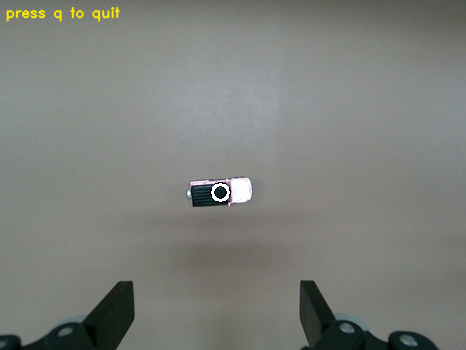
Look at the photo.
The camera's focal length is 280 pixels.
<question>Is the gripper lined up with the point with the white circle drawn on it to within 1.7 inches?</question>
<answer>yep</answer>
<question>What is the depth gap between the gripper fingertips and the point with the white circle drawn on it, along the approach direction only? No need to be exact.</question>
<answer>about 16 inches</answer>
